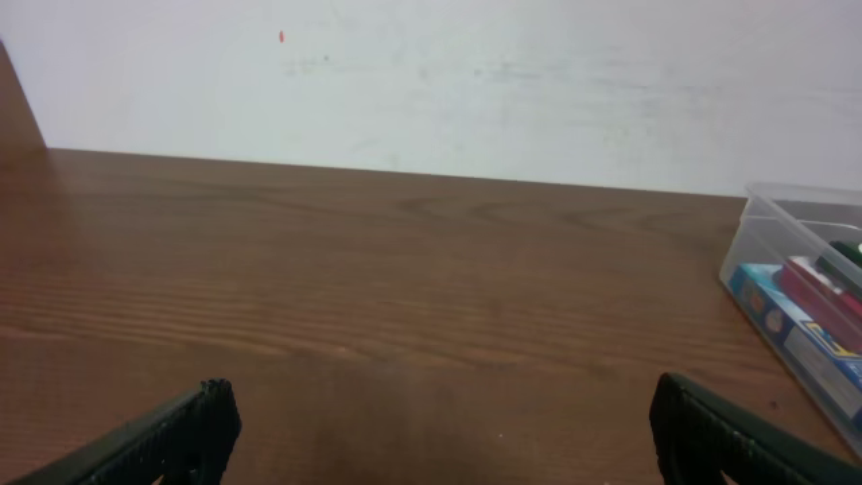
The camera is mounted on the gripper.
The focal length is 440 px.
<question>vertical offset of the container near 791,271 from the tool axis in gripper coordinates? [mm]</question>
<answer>109mm down.</answer>
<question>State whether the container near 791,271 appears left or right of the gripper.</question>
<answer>Right.</answer>
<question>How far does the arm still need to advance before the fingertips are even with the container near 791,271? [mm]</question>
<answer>246mm.</answer>
